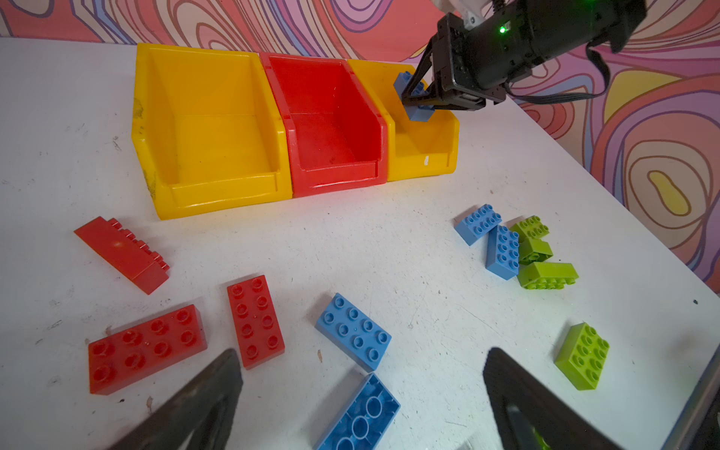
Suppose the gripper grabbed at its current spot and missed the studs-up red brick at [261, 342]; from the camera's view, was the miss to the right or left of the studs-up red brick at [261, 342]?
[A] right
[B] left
[A]
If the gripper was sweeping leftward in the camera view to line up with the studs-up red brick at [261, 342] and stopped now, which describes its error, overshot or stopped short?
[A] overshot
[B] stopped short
[B]
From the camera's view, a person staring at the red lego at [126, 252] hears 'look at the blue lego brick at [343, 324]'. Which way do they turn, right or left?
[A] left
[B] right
[B]
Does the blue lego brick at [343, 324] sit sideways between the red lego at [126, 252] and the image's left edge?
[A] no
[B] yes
[A]
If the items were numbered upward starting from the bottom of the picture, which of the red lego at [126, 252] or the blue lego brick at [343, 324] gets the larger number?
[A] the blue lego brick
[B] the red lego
[B]
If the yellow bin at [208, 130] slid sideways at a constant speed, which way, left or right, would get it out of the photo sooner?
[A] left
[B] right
[A]
